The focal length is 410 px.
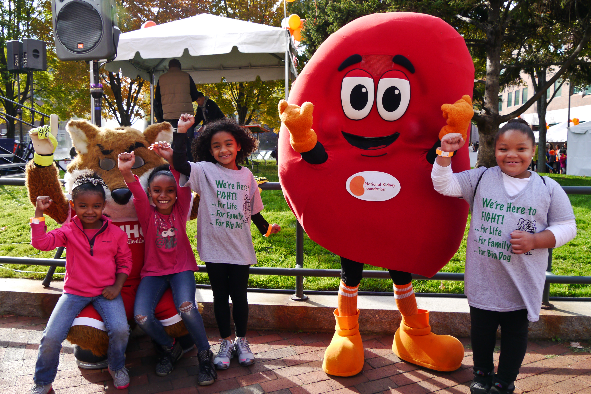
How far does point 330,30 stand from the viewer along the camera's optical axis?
13.9 m

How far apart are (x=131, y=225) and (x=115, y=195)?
0.31 metres

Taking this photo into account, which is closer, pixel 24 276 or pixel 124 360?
pixel 124 360

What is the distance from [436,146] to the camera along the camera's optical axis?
7.77ft

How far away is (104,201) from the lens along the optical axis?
2.67 meters

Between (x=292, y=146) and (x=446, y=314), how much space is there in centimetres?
186

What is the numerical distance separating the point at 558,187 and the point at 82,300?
2.85m

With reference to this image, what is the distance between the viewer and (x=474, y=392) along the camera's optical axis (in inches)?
93.4

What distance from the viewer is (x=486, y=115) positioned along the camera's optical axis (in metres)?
10.9

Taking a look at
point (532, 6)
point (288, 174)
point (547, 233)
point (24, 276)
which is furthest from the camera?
point (532, 6)

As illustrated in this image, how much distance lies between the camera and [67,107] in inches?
817

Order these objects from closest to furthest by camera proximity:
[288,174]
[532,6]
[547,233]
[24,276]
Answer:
1. [547,233]
2. [288,174]
3. [24,276]
4. [532,6]

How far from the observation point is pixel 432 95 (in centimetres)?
236

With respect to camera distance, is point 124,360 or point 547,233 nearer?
point 547,233

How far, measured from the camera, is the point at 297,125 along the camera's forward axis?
2.27 meters

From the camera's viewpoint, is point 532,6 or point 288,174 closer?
point 288,174

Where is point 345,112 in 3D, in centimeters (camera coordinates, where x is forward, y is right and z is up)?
(244, 29, 50)

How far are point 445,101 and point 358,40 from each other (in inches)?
24.3

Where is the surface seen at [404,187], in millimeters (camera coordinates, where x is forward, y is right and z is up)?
(2355, 620, 56)

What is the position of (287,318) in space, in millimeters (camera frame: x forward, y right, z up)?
(3332, -61, -975)

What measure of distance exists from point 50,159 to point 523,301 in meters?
3.00

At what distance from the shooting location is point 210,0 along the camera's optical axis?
61.0 feet

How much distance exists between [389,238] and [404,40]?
114 cm
